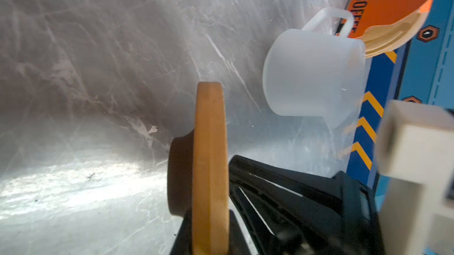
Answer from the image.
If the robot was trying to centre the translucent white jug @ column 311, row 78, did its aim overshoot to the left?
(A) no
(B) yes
(B) yes
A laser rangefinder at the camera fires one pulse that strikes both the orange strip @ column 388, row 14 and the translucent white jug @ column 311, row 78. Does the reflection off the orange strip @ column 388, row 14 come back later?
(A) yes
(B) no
(A) yes
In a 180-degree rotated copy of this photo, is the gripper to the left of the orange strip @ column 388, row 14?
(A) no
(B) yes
(A) no
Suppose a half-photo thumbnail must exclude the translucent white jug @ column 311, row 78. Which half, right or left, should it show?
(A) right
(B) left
(B) left
